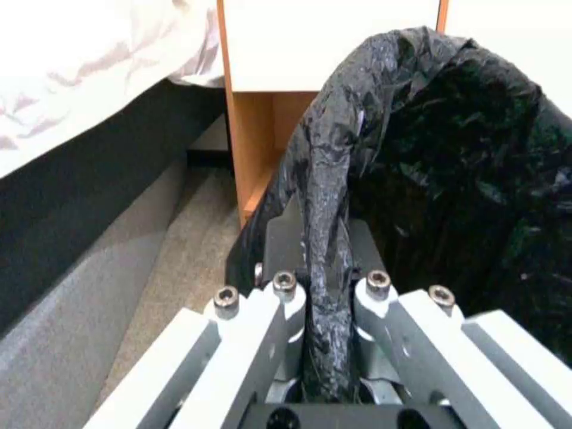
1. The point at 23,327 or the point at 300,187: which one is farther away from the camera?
Looks like the point at 23,327.
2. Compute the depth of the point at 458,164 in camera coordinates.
That's 194 mm.
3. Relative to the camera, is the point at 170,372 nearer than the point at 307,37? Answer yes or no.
Yes.
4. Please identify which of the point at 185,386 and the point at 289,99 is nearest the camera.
The nearer one is the point at 185,386.
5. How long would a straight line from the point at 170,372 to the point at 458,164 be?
Roughly 198 mm in a straight line.
